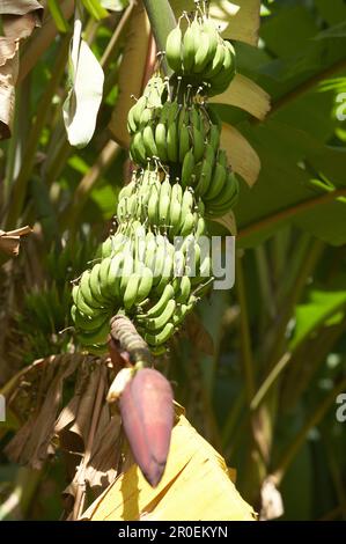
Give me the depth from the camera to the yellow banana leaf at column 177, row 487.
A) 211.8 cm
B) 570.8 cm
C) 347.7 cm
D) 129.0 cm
C) 347.7 cm
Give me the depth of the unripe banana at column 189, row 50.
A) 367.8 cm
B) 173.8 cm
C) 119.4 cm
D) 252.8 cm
A) 367.8 cm
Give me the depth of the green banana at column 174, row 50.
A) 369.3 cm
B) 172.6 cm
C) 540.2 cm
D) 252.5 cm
A) 369.3 cm
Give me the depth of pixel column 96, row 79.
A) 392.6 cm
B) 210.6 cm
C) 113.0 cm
A) 392.6 cm
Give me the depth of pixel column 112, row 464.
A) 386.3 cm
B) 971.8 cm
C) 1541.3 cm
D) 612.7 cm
A) 386.3 cm
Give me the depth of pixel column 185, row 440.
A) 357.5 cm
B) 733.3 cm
A) 357.5 cm
